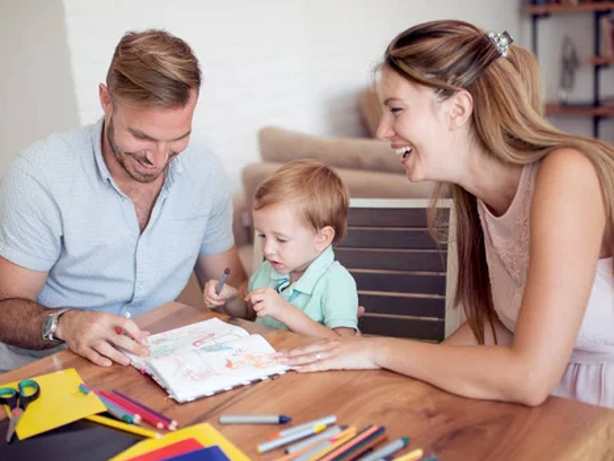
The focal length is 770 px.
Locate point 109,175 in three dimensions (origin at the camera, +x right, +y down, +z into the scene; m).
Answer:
(-0.47, -0.13, 1.85)

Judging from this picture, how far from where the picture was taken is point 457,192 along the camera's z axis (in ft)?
5.53

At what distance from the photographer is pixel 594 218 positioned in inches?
50.4

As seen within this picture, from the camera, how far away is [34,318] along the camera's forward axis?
1.70 m

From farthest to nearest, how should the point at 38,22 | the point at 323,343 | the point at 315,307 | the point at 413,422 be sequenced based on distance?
the point at 38,22 > the point at 315,307 > the point at 323,343 > the point at 413,422

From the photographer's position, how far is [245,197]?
3634 mm

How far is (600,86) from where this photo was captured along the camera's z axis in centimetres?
636

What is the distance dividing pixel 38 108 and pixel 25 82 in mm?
135

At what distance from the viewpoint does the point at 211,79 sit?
376 cm

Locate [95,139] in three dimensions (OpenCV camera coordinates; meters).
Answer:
(-0.51, -0.22, 1.89)

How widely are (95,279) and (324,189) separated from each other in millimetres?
611

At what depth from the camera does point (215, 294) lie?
1.80 m

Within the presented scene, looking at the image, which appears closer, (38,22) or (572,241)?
(572,241)

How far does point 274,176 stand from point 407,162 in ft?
1.34

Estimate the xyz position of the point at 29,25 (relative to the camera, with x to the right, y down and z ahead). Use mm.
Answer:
(-1208, -891, 3399)

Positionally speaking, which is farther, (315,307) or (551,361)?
(315,307)

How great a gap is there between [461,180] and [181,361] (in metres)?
0.65

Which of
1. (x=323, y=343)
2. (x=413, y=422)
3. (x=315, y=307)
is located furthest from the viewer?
(x=315, y=307)

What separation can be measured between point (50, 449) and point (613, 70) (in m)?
6.14

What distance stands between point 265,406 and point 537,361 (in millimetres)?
428

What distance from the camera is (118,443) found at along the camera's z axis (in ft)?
3.63

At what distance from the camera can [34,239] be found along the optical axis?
1.81 meters

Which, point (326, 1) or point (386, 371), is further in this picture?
point (326, 1)
